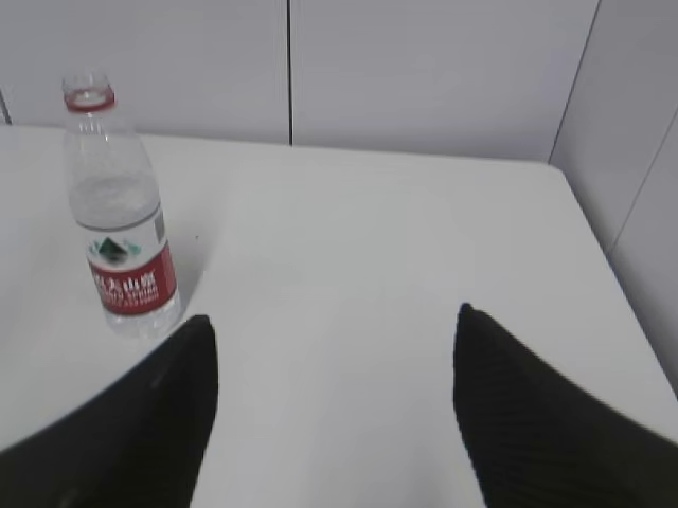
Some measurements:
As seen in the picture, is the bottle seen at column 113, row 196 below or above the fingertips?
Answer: Above
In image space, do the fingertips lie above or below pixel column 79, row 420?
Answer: Above
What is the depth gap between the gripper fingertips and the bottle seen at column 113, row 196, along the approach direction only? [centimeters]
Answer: About 25cm
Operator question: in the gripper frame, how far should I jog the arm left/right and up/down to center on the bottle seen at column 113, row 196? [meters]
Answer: 0.15m to the left; 0.05m down
